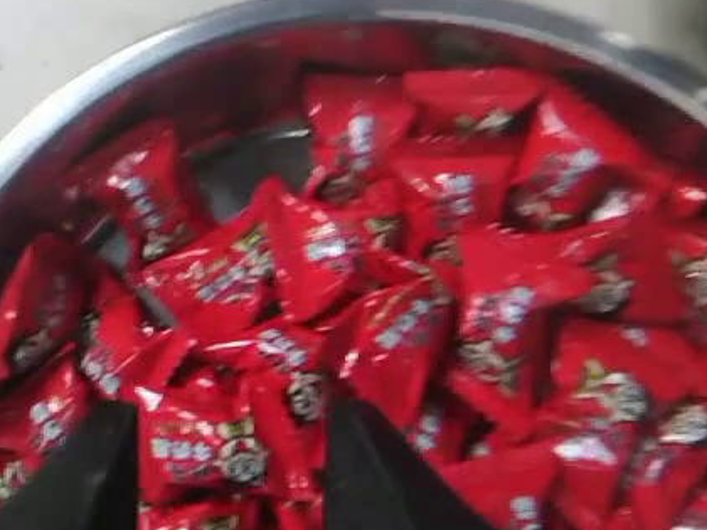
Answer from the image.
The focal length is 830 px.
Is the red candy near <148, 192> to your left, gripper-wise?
Yes
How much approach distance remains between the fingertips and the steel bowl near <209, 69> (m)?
Along the gripper's pointing direction, the steel bowl near <209, 69> lies ahead of the fingertips by 0.093 m.
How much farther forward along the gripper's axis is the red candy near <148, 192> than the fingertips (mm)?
Counting only the direction the gripper points, the red candy near <148, 192> is ahead of the jaw tips by 89 mm.
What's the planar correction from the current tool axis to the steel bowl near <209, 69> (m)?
To center the steel bowl near <209, 69> on the tool axis, the gripper moves 0.005 m left and 0.041 m up.
